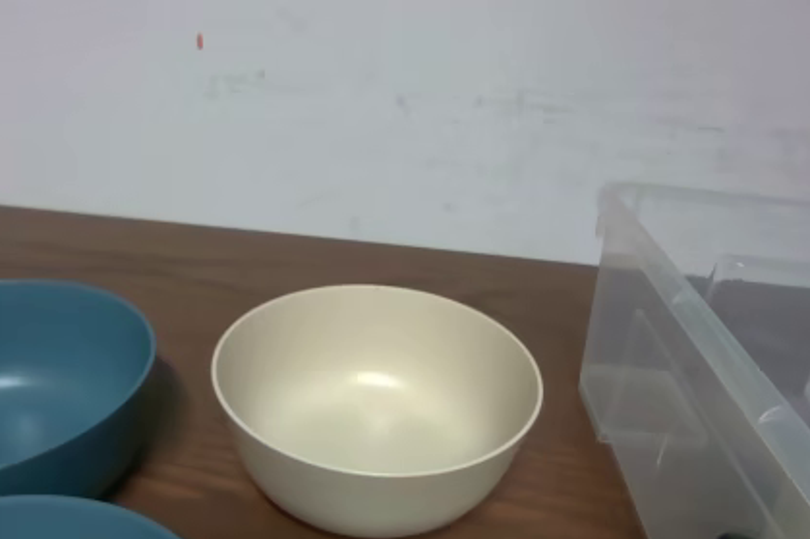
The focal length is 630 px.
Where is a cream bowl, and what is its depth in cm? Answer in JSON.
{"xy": [377, 385], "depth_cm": 39.9}
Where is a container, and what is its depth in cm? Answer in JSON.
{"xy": [756, 286], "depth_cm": 41.0}
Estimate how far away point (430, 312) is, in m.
0.385
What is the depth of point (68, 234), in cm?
58.0
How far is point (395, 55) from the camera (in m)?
0.530
